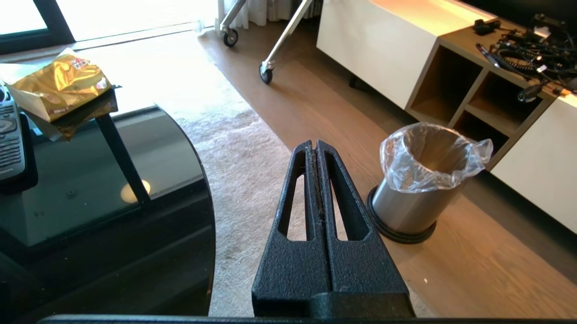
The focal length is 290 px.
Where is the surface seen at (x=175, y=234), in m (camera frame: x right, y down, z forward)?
(-0.150, 0.088, 0.390)

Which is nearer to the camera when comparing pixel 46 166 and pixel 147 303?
pixel 147 303

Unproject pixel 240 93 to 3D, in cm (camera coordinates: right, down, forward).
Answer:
(-22.4, -33.9, 135.2)

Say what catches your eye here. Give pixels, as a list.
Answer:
- trash bin (414, 198)

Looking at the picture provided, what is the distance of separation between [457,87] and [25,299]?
1405mm

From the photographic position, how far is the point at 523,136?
84.3cm

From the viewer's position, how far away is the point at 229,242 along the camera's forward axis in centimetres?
85.4

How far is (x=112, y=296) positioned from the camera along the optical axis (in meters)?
0.334

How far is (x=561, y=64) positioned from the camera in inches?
31.36

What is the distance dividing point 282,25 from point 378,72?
0.947 m

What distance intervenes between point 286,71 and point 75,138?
1.179 meters

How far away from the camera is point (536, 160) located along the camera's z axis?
33.05 inches

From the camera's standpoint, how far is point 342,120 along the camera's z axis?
4.195ft

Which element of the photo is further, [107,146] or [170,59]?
[170,59]

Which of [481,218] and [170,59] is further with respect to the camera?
[170,59]

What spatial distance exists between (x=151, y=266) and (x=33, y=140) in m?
0.319

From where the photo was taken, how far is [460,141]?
0.776 metres

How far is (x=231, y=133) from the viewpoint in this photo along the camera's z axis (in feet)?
3.808
